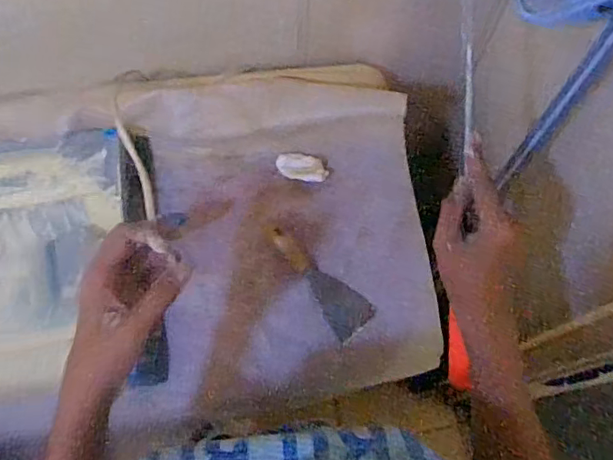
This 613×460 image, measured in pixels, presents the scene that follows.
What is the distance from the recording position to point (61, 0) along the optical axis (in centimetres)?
60.4

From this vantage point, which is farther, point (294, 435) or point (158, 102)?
point (158, 102)

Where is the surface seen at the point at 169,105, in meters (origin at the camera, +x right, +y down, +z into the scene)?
(-0.167, -0.151, 0.689)

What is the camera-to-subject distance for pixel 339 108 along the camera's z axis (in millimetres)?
679

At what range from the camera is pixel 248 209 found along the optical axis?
2.260ft

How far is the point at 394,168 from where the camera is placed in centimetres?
69.0

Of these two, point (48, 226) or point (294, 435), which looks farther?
point (48, 226)

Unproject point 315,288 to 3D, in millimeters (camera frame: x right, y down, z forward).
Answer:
(11, 70, 676)

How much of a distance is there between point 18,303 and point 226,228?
9.72 inches

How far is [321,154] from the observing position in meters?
0.683

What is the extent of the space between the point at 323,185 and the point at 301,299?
14.0cm

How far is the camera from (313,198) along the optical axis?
0.684 meters

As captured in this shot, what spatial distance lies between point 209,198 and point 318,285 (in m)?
0.170

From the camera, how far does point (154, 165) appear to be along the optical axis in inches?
27.19

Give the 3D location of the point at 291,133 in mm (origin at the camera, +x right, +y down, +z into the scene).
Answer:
(-19, -117, 687)

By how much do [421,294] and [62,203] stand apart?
43.6 cm

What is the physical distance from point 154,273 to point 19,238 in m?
0.334

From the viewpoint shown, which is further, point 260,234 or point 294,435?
point 260,234

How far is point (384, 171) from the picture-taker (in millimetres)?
684

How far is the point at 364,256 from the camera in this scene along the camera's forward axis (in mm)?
682

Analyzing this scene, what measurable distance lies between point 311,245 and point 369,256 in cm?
7.2
